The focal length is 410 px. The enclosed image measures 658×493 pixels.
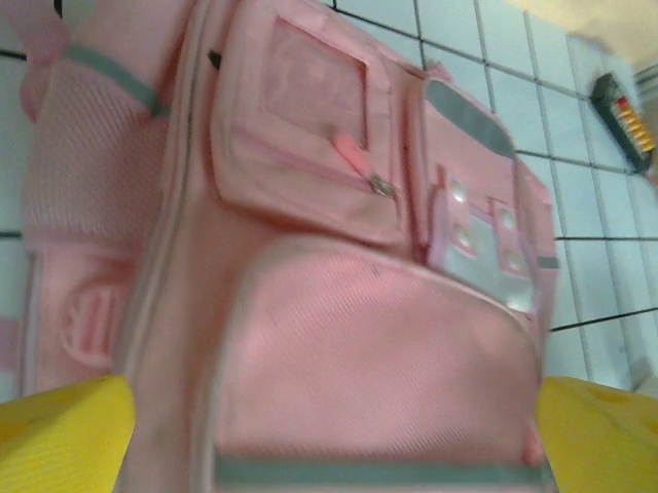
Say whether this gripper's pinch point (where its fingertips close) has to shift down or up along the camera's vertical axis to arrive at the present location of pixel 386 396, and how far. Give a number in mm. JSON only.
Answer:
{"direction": "down", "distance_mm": 32}

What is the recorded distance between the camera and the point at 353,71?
0.258 metres

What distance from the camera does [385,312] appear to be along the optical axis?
0.191 meters

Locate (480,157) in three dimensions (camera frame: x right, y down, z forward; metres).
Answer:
(0.118, -0.070, 0.310)

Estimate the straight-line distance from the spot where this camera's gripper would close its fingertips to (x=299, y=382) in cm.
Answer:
7.0

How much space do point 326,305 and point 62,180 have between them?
12.9cm

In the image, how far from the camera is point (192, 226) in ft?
0.567

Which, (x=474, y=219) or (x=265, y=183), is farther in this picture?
(x=474, y=219)

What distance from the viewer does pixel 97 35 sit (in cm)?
19.4

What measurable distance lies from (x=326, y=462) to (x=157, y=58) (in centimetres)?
20.4

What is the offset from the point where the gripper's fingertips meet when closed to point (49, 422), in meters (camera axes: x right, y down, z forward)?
(-0.049, -0.004, -0.025)

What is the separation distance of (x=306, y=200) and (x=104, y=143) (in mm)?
98

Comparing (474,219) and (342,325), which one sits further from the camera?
(474,219)

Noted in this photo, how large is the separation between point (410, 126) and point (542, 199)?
0.179 metres

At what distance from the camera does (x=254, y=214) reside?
188mm

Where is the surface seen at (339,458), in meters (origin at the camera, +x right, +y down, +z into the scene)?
(0.005, 0.085, 0.164)

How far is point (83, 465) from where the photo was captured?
0.077m

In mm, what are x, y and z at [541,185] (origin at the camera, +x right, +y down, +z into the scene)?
(200, -59, 378)

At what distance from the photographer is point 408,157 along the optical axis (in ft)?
0.853

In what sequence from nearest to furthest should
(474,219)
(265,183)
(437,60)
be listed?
(265,183), (474,219), (437,60)

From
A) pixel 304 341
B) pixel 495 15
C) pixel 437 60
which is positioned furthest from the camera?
pixel 495 15

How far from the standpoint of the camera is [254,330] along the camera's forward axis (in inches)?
5.96

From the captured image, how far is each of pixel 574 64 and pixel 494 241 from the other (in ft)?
1.465

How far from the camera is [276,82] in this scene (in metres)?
0.217

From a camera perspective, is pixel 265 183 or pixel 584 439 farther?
pixel 265 183

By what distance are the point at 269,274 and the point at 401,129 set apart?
160 millimetres

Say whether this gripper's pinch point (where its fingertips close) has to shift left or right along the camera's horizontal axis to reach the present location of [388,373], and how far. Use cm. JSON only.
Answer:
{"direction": "right", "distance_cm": 2.6}
